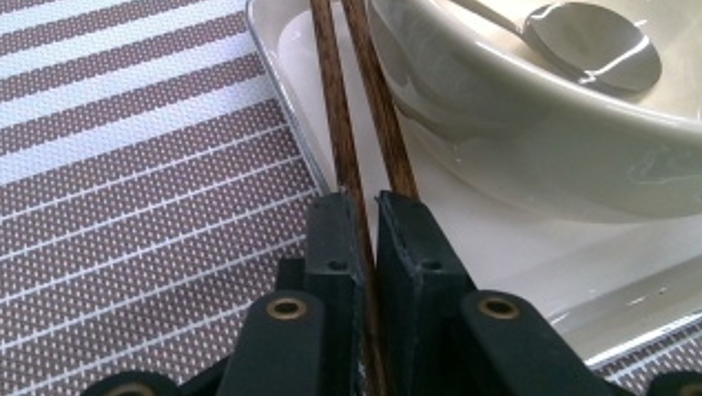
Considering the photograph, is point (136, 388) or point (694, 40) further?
point (694, 40)

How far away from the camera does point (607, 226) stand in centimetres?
13.8

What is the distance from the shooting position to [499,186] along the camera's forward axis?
11.4cm

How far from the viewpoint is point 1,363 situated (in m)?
0.110

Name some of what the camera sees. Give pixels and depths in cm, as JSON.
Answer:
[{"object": "cream bowl", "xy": [561, 149], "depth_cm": 8.6}, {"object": "square cream plate", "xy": [271, 16], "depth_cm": 16.5}, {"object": "metal spoon", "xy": [590, 45], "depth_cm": 15.2}]

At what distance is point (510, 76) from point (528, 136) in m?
0.014

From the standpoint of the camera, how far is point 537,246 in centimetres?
13.4

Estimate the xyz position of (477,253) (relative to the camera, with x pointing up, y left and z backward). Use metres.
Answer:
(-0.015, -0.034, -0.132)

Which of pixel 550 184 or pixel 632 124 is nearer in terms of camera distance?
pixel 632 124

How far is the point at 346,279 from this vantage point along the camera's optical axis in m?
0.074

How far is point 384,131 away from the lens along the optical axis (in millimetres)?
133

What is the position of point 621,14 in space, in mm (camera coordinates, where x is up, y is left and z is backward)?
(58, -84, -158)

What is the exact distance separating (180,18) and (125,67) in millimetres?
29

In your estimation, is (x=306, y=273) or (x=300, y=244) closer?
(x=306, y=273)

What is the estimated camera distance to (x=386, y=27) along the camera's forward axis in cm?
9.8

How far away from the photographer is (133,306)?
0.393 feet

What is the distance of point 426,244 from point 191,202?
80 mm

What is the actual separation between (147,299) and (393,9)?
92 mm
